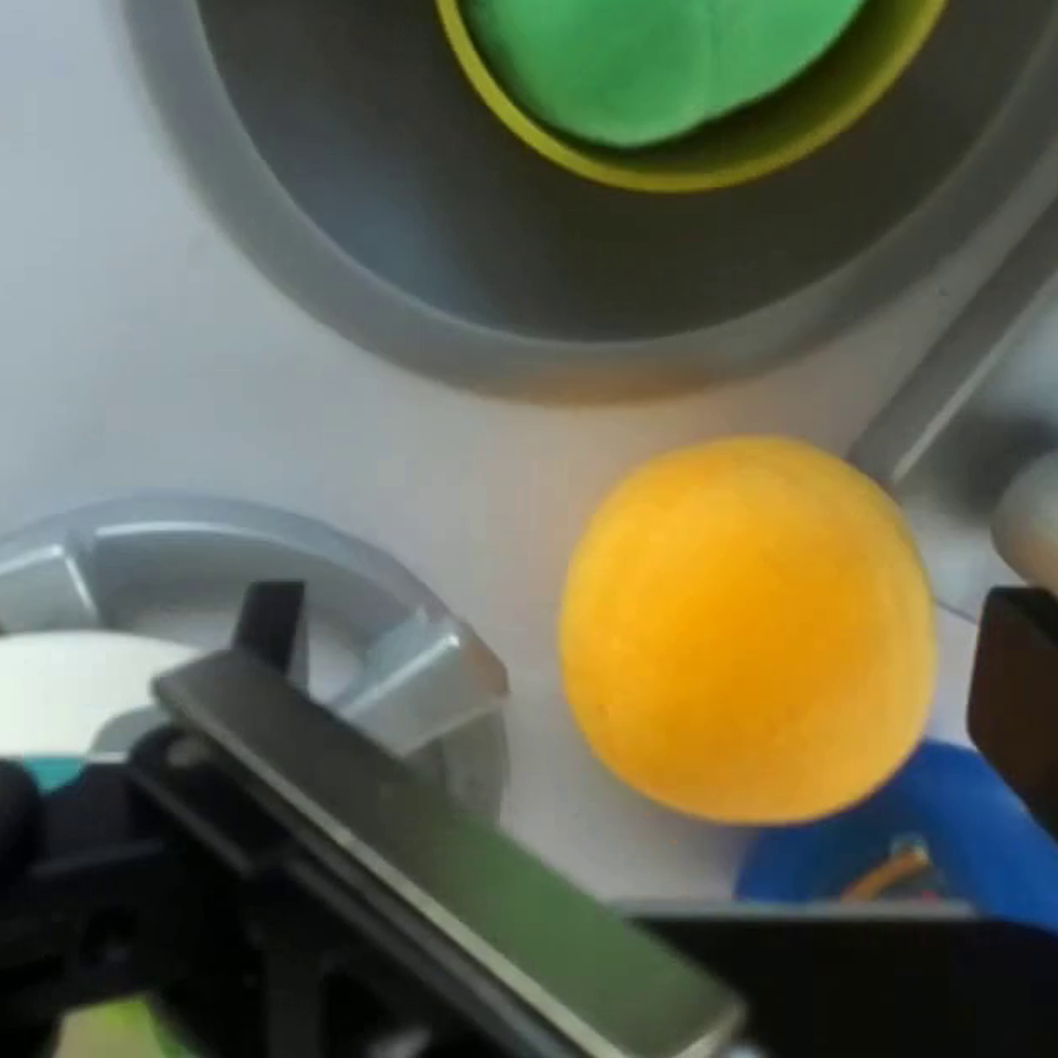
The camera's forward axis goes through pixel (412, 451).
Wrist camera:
how far is the orange plushie from the camera along each axis (x right, y down, z forward)? give three numbers in cm.

5.1, 2.4, 18.8

If the camera's axes are x right, y down, z forward, what are the coordinates of the yellow cup relative to the camera, in cm?

6.1, -5.2, 19.0

